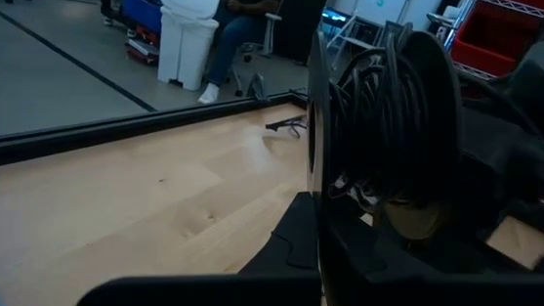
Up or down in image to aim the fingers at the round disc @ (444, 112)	up
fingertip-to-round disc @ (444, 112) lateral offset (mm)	right: 40
